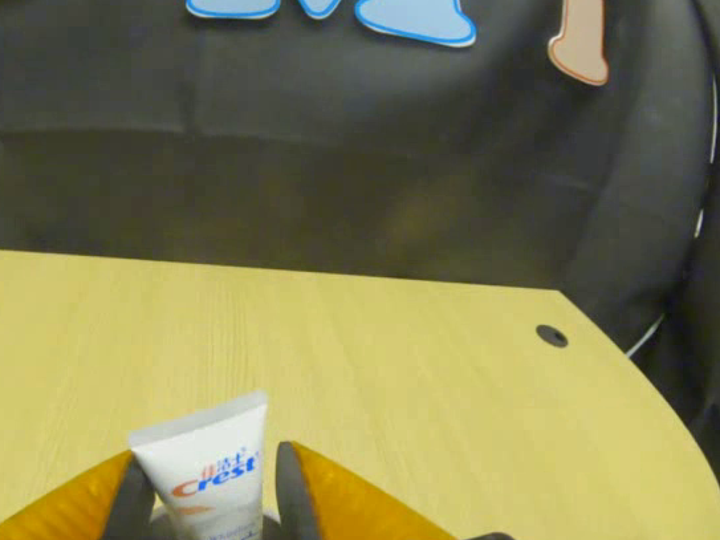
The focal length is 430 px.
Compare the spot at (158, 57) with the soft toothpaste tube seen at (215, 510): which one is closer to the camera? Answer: The soft toothpaste tube seen at (215, 510)
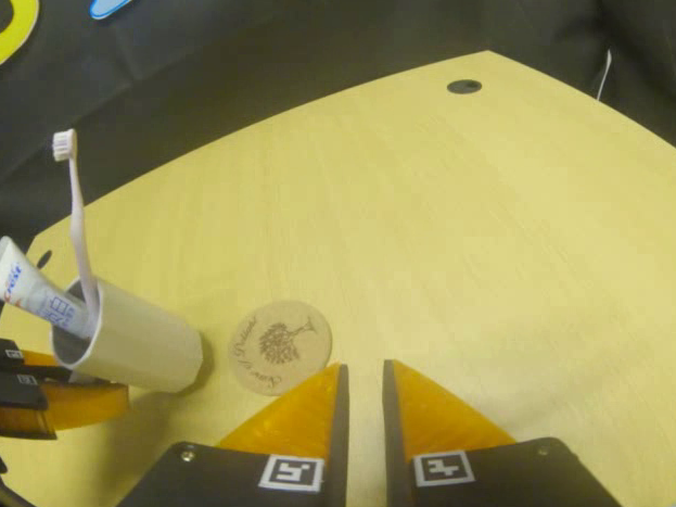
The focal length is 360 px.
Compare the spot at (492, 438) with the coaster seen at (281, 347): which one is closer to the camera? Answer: The spot at (492, 438)
